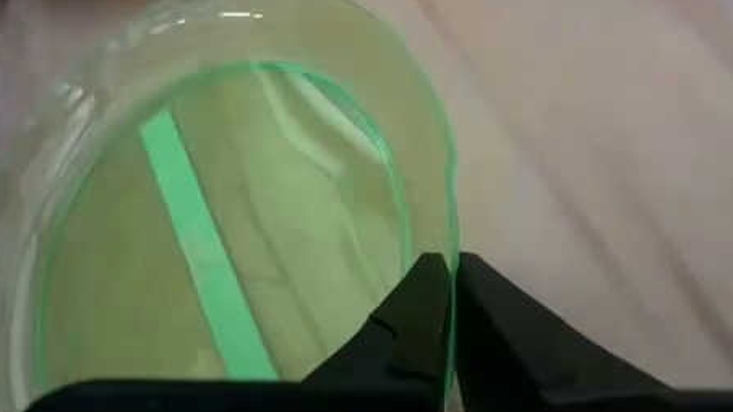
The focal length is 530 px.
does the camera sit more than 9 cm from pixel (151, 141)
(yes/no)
yes
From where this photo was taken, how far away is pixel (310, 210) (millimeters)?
142 mm
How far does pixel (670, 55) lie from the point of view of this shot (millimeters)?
116 mm
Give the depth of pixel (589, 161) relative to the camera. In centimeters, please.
12 cm
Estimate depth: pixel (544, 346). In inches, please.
3 in
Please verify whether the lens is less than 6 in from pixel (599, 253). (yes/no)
yes
